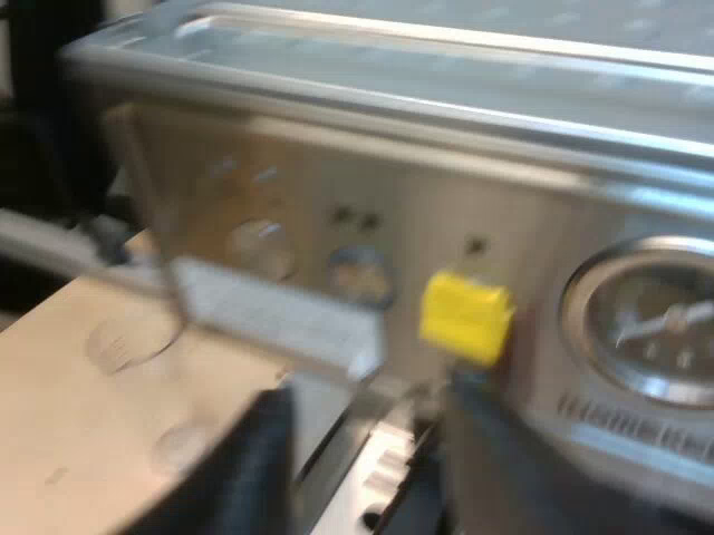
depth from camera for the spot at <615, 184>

13.6 cm

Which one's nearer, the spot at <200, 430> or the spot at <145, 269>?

the spot at <200, 430>

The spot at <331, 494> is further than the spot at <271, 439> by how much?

28.1 cm

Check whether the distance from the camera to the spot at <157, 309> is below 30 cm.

no

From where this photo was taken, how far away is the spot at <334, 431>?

43.0 cm

